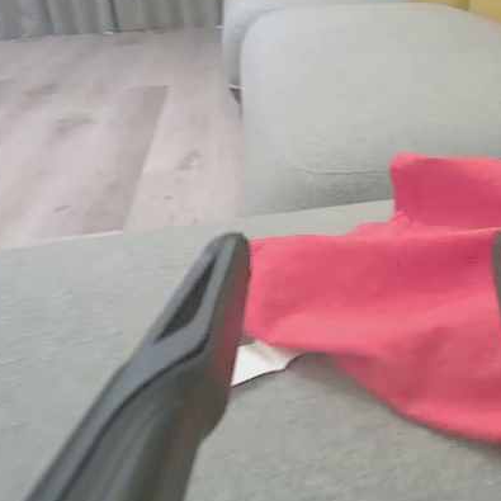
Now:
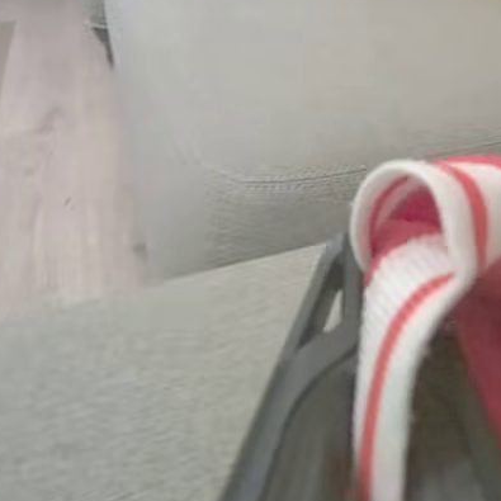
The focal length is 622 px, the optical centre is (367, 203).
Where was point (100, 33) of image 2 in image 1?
[235, 92]
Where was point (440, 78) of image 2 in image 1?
[483, 106]
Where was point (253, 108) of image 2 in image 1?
[331, 124]
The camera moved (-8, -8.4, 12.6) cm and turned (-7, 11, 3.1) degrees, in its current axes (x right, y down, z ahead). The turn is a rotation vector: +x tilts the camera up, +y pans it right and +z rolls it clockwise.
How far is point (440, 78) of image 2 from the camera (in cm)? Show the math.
Match in image 1: (483, 106)
Lens distortion: small
Corrected for the turn = (483, 106) rotated by (7, -11, -3.1) degrees = (356, 25)
Shift in x = 356 - 440 = -84 px
Pixels from centre = 356 - 367 = -11 px
Depth = (focal length * move right - pixels from centre * move ahead) / shift = (622 * (-8) - (-11) * 12.6) / (-84) = (-4976 - (-138.6)) / (-84) = -4837.4 / (-84) = 57.6 cm
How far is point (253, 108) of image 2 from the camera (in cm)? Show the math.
Match in image 1: (331, 124)
Lens distortion: small
Corrected for the turn = (331, 124) rotated by (7, -11, -3.1) degrees = (199, 47)
Shift in y = 47 - 108 = -61 px
Pixels from centre = 47 - 203 = -156 px
Depth = (focal length * move down - pixels from centre * move ahead) / shift = (622 * (-8.4) - (-156) * 12.6) / (-61) = (-5224.8 - (-1965.6)) / (-61) = -3259.2 / (-61) = 53.4 cm
